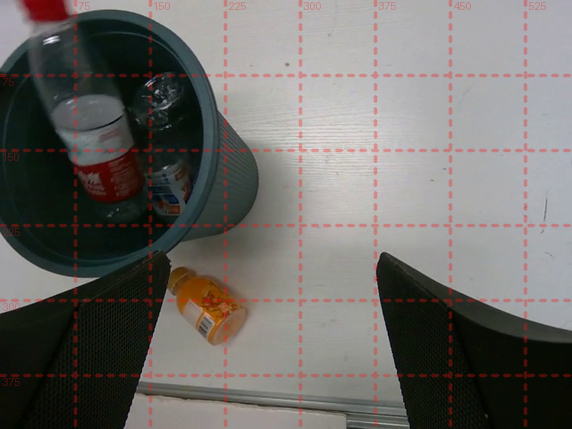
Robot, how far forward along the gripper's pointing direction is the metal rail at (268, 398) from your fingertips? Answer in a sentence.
That'd be 36 mm.
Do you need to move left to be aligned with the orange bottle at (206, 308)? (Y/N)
Y
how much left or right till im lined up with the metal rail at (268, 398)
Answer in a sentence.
I'd say 20 mm to the left.
